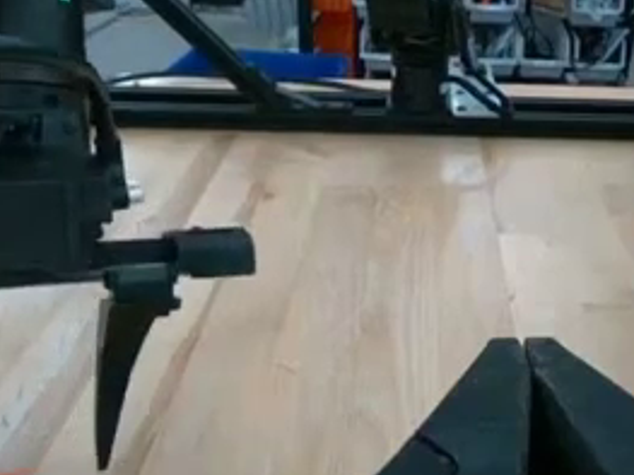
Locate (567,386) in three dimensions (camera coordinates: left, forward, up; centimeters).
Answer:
(-2.8, 8.4, -1.7)

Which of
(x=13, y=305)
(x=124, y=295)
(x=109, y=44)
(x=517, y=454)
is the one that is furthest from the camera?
(x=109, y=44)

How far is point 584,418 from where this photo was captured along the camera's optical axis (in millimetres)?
75

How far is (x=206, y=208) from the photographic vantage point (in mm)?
630

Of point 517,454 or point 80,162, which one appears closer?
point 517,454

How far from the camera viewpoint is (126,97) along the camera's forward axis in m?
0.835

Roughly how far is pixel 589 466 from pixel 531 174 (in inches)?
24.78

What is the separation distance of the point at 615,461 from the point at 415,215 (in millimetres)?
547

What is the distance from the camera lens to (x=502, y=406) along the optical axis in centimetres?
7.9

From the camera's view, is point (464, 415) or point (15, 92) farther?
point (15, 92)

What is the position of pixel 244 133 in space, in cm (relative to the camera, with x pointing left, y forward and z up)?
(6.7, 78.1, 10.1)

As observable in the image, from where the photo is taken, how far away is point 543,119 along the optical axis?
2.465ft

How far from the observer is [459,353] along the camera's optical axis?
0.443 metres

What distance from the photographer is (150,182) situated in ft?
2.239

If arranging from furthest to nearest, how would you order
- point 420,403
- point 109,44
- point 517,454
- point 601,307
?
1. point 109,44
2. point 601,307
3. point 420,403
4. point 517,454

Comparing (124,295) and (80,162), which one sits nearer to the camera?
(80,162)

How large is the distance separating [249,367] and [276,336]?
3.2 cm

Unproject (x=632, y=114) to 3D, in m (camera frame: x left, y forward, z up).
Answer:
(-0.323, 0.759, 0.126)

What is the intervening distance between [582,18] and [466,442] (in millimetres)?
2414

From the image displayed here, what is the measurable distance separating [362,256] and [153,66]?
3.277 meters

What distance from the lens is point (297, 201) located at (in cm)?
63.9

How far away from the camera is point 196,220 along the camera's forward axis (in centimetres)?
61.3

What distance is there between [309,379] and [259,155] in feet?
1.103
